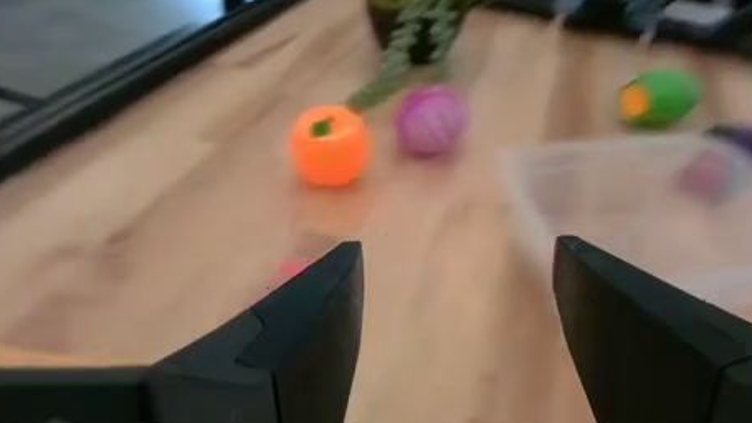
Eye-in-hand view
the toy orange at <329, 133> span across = 5.1 centimetres
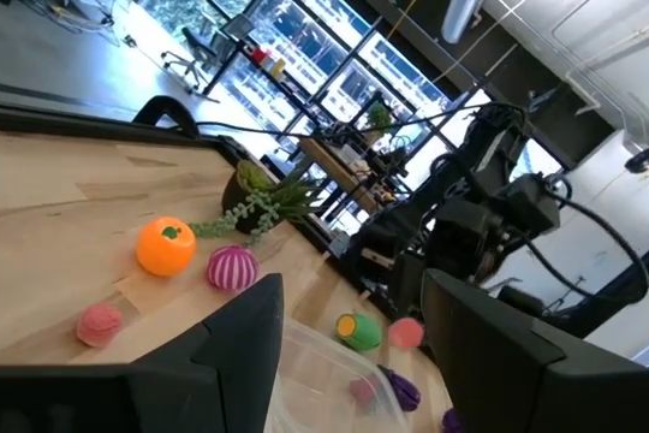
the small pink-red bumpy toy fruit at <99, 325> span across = 2.4 centimetres
